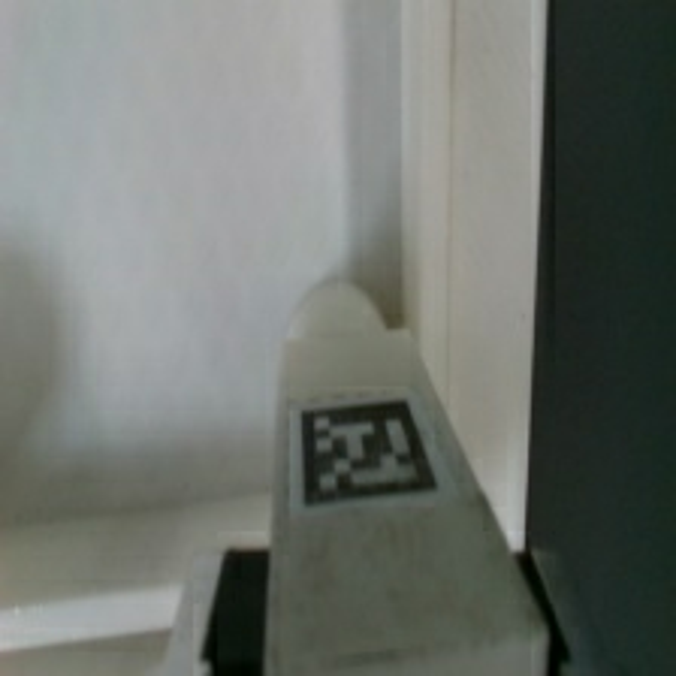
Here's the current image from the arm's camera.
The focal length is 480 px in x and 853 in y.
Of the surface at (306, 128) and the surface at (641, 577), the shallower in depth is the surface at (306, 128).
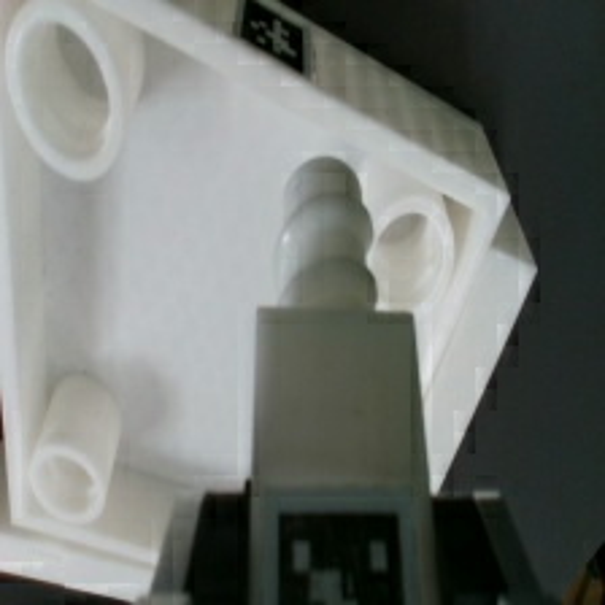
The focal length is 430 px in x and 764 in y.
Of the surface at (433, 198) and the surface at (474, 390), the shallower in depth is the surface at (433, 198).
